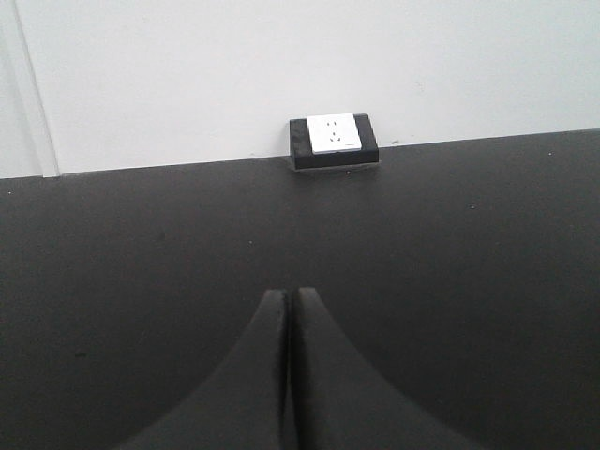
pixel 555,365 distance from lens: 34 cm.
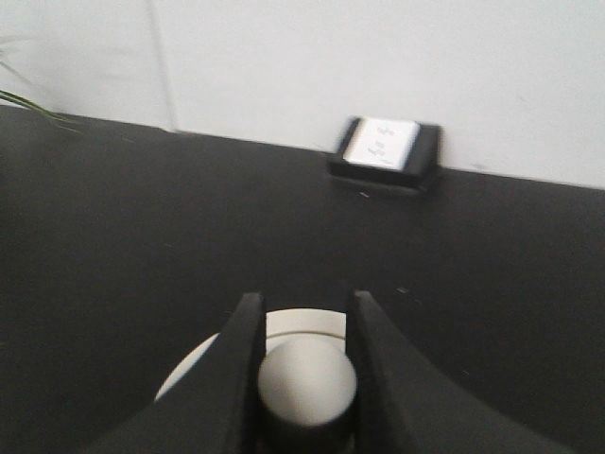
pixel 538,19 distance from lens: 57 cm.
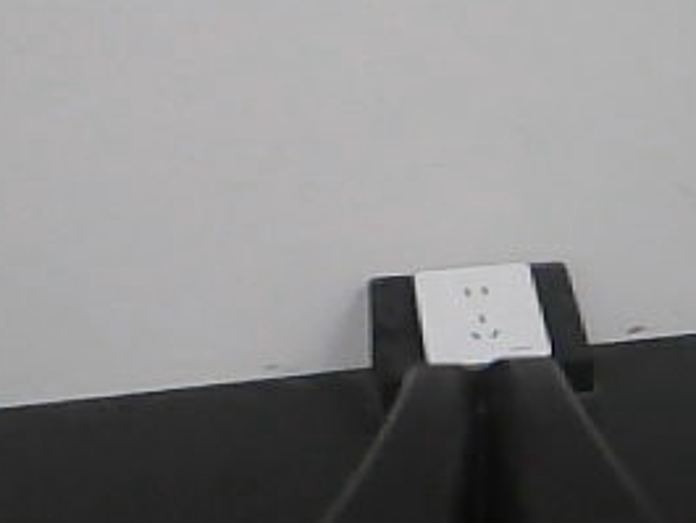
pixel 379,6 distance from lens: 90 cm.
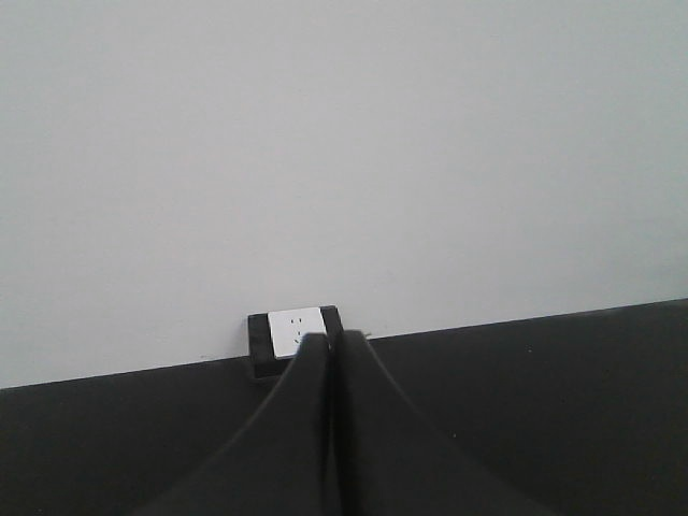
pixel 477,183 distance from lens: 92 cm.
